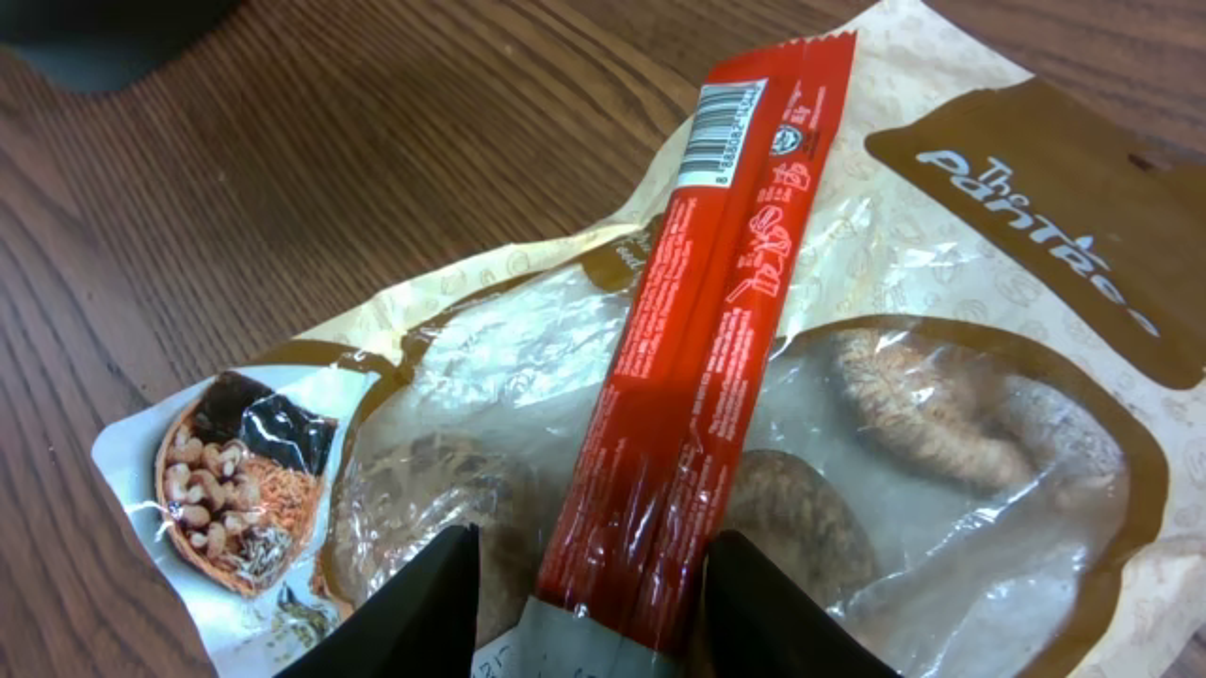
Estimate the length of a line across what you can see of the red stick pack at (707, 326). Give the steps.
True size ≈ 2.7 cm
Edges: (635, 303), (768, 346)
Size in the image = √((768 - 635)² + (346 - 303)²) = 140 px
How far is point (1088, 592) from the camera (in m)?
0.10
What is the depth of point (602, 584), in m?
0.10
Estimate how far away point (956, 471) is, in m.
0.10
